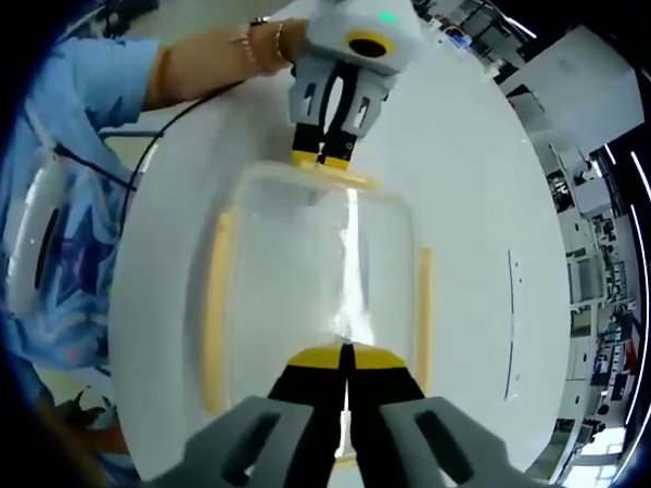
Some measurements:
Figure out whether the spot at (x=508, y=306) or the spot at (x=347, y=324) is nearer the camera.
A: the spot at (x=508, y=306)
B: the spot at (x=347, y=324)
B: the spot at (x=347, y=324)
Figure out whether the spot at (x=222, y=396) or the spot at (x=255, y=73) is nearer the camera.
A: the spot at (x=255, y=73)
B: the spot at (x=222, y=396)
B: the spot at (x=222, y=396)
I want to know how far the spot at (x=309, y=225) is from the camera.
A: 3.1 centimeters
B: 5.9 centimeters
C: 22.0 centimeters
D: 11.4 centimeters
C: 22.0 centimeters
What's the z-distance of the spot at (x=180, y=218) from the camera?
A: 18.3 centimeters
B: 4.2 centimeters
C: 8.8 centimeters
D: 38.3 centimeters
A: 18.3 centimeters
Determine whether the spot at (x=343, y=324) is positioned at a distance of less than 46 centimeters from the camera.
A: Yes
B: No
A: Yes
